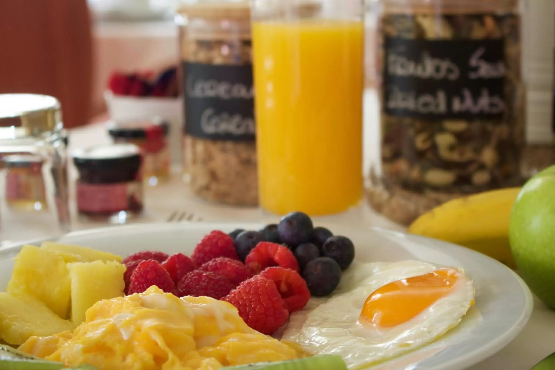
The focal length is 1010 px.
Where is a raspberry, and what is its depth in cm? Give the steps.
Location: (259, 304)
Edges: (239, 284), (281, 326)
Span in pixels = sqrt((281 - 239)^2 + (326 - 284)^2) = 59 px
True span ≈ 2.4 cm
Distance from the camera = focal length * true span / span in pixels = 1010 * 2.4 / 59 = 41.1 cm
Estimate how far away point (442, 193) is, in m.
0.567
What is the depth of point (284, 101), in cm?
54.9
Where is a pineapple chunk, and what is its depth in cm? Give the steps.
Location: (79, 253)
Edges: (40, 246), (121, 260)
Span in pixels = sqrt((121 - 40)^2 + (260 - 246)^2) = 82 px
True span ≈ 3.6 cm
Distance from the camera = focal length * true span / span in pixels = 1010 * 3.6 / 82 = 44.3 cm
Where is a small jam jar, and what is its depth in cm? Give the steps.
Location: (109, 182)
Edges: (107, 145), (111, 222)
Span in pixels = sqrt((111 - 107)^2 + (222 - 145)^2) = 77 px
True span ≈ 4.6 cm
Distance from the camera = focal length * true span / span in pixels = 1010 * 4.6 / 77 = 60.3 cm
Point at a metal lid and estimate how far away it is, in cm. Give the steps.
Location: (107, 158)
Edges: (73, 159), (140, 157)
Span in pixels = sqrt((140 - 73)^2 + (159 - 157)^2) = 67 px
True span ≈ 4.0 cm
Distance from the camera = focal length * true span / span in pixels = 1010 * 4.0 / 67 = 60.3 cm
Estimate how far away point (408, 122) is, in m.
0.571
